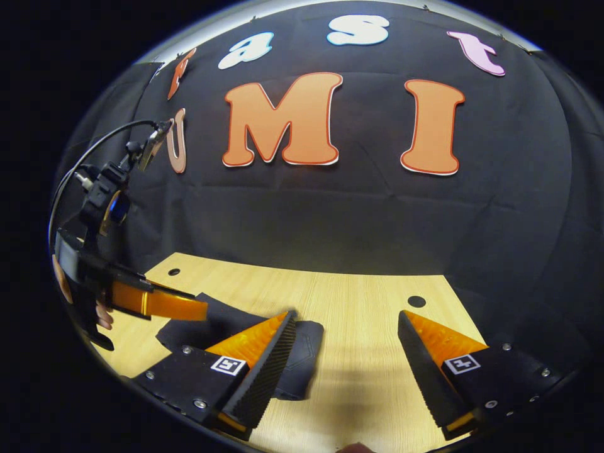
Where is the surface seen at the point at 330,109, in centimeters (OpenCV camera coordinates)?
(5.4, -32.6, 41.9)

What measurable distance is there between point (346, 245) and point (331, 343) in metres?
0.328

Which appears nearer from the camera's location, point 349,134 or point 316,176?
point 349,134

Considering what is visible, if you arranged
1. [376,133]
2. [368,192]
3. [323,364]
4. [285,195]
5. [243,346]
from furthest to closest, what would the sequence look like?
1. [285,195]
2. [368,192]
3. [376,133]
4. [323,364]
5. [243,346]

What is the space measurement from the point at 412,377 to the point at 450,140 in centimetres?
62.5

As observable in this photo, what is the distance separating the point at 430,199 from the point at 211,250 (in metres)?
0.816

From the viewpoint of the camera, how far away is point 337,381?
0.889 ft

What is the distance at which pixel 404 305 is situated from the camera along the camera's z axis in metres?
0.461

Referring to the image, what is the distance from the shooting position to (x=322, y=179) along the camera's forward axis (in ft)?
1.689

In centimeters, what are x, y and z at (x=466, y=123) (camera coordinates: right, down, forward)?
(39.6, -31.3, 32.2)

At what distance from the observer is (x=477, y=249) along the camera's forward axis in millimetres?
473

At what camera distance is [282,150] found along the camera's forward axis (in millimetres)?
507

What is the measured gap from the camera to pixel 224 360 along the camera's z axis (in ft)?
0.241

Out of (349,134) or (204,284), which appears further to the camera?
(204,284)

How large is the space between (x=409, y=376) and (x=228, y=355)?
14.94 inches

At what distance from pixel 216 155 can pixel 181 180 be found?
8.68 inches

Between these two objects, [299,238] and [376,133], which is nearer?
[376,133]

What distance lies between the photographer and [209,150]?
1.882ft

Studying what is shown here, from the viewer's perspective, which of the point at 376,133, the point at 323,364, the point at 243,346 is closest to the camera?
the point at 243,346

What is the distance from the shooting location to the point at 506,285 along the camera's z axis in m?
0.399

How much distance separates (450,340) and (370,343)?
35.8 centimetres

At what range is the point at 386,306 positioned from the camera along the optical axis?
1.547ft

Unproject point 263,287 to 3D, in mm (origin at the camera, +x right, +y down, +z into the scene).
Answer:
(-127, 214, 610)
